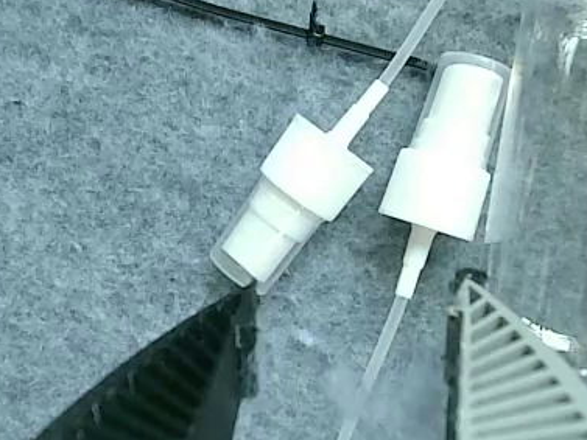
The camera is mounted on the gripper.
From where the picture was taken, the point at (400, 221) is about 7 in away.
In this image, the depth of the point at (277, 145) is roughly 7 in.
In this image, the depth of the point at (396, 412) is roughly 7 in.
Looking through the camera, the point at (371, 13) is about 7 in away.
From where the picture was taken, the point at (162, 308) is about 7 in away.
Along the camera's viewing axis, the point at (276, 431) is 7 in out.
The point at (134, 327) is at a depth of 7 in.
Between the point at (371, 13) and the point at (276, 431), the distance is 4 in.
